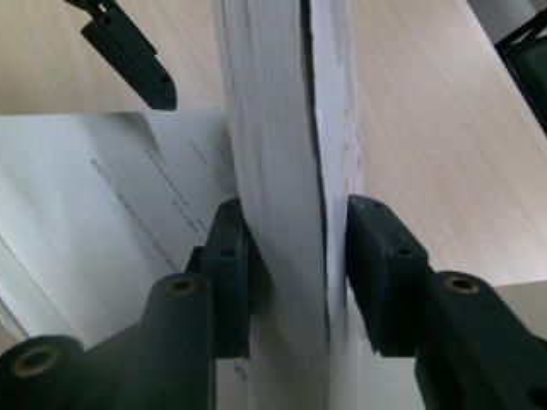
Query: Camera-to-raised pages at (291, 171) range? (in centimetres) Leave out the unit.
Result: 7.5
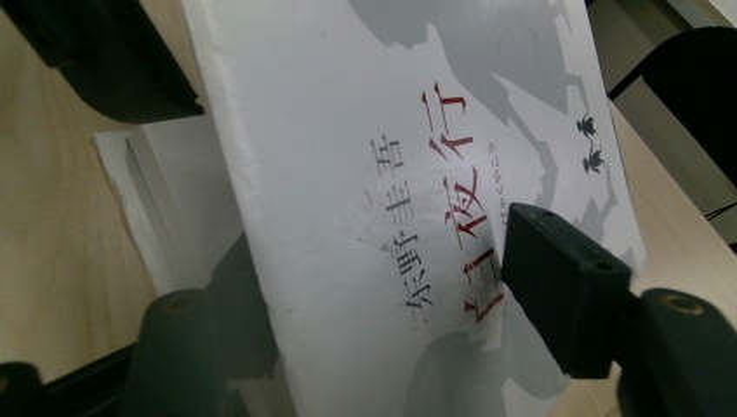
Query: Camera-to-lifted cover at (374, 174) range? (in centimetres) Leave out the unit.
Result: 7.8
